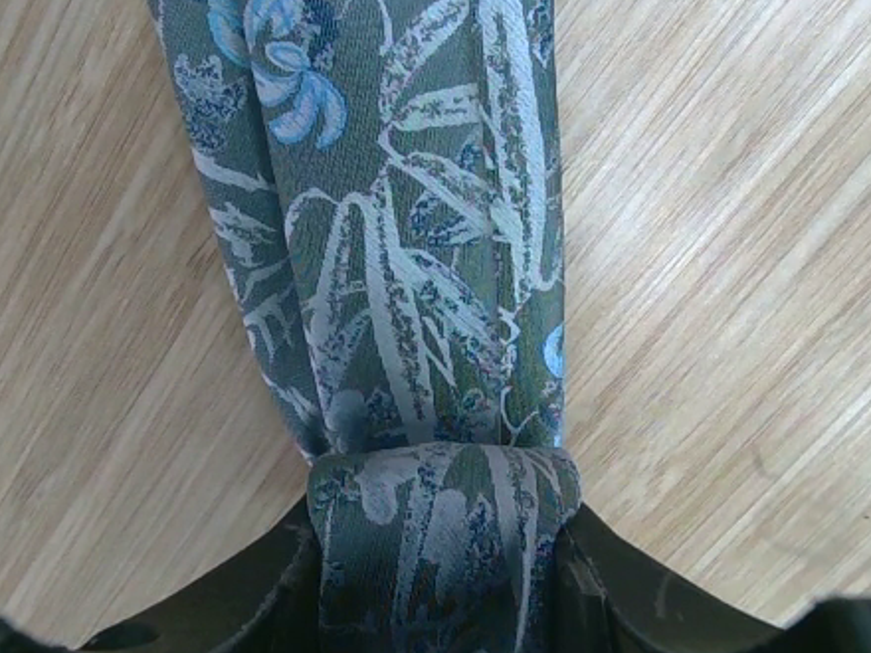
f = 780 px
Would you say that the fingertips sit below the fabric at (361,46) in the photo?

yes

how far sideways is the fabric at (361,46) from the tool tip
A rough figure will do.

left by 1 centimeter

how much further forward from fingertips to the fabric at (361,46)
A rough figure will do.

about 3 centimeters

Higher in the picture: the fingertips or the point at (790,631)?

the fingertips

